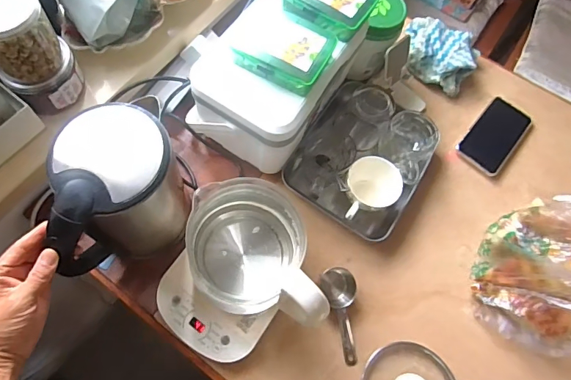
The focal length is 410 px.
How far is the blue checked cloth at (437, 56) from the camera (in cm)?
81.4
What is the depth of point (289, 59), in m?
0.56
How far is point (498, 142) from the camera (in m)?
0.76
